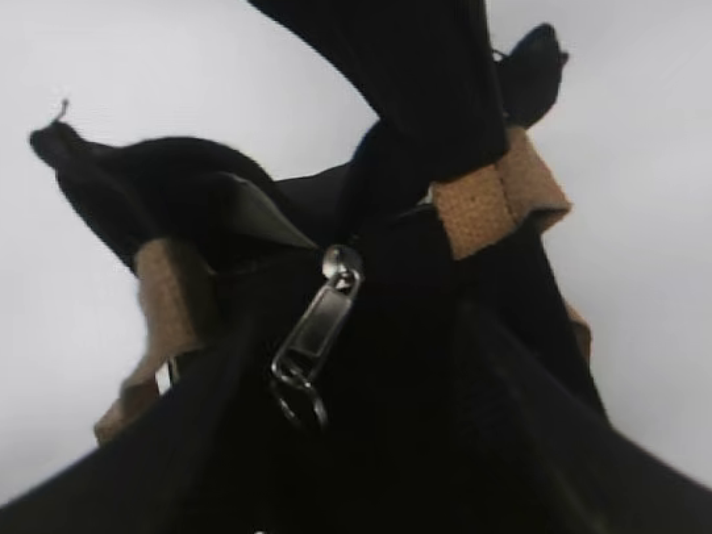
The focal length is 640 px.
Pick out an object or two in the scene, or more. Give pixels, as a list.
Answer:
- zipper (340,265)

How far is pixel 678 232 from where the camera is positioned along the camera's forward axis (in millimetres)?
335

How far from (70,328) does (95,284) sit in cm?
2.4

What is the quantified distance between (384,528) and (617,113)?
0.295m

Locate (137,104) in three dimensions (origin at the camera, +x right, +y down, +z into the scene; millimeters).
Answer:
(-119, -89, 351)

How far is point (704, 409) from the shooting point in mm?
323

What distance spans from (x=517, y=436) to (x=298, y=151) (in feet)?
0.919

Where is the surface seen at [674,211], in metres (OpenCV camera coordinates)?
(0.167, -0.029, 0.337)

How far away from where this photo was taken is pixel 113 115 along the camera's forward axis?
350 millimetres

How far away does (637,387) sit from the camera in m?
0.325

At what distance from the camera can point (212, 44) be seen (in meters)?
0.355

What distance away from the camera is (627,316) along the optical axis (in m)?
0.330

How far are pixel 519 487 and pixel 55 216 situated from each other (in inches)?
12.56

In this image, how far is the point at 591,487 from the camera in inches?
2.70

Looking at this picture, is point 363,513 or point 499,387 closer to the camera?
point 499,387

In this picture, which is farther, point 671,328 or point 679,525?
point 671,328

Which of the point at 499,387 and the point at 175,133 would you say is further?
the point at 175,133

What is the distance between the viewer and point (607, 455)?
7.5cm
